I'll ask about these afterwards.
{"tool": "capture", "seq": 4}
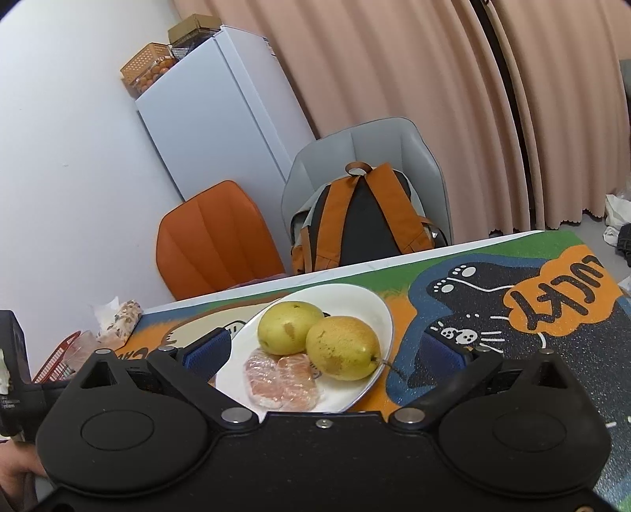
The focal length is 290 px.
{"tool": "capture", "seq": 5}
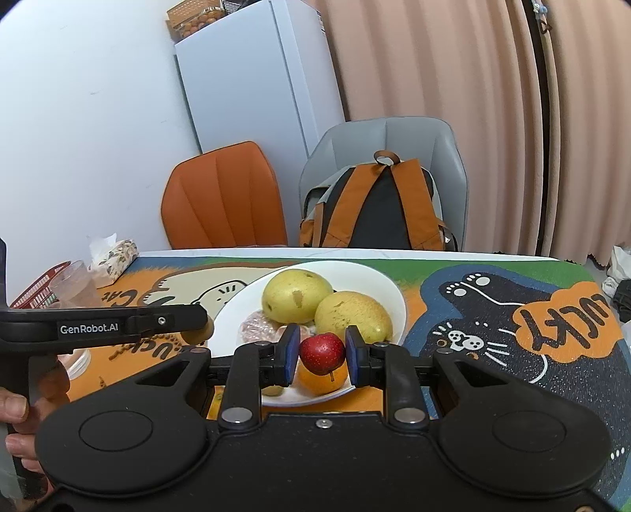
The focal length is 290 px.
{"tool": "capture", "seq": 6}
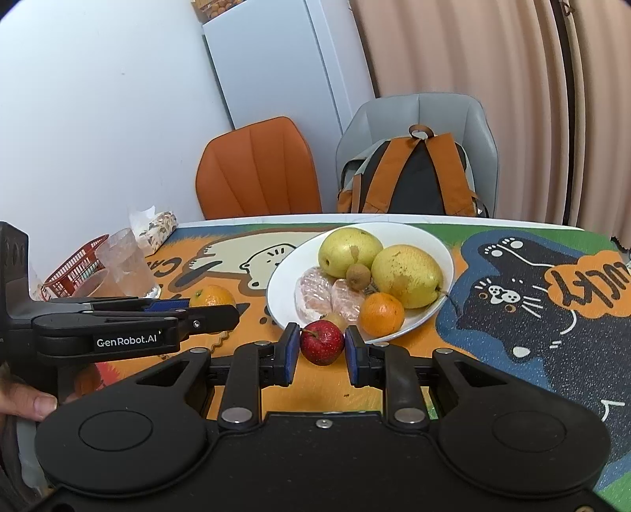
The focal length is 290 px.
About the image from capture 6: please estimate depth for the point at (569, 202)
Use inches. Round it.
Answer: The estimated depth of the point at (569, 202) from the camera is 45 in.
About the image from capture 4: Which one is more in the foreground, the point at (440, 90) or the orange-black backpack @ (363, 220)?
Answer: For the point at (440, 90) versus the orange-black backpack @ (363, 220), closer to the camera is the orange-black backpack @ (363, 220).
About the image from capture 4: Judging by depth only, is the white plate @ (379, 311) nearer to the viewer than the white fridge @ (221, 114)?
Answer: Yes.
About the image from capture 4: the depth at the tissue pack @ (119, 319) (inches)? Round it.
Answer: The estimated depth of the tissue pack @ (119, 319) from the camera is 23 in.
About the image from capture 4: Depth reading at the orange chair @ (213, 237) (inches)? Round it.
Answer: The camera sees the orange chair @ (213, 237) at a depth of 43 in.
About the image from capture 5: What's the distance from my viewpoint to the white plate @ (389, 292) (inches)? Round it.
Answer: The estimated depth of the white plate @ (389, 292) from the camera is 12 in.
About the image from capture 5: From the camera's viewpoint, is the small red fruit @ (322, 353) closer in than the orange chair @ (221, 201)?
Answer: Yes.
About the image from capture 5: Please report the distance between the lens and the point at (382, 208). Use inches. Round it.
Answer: The scene depth at the point at (382, 208) is 26 in.
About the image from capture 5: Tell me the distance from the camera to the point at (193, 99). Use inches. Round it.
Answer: The photo places the point at (193, 99) at a depth of 40 in.
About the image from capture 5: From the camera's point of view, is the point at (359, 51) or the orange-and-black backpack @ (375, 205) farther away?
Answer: Looking at the orange-and-black backpack @ (375, 205) and the point at (359, 51), the one further back is the point at (359, 51).
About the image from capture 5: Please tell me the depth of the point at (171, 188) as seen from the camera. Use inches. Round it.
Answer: The point at (171, 188) lies at roughly 40 in from the camera.
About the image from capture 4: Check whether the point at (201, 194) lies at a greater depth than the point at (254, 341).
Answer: Yes.
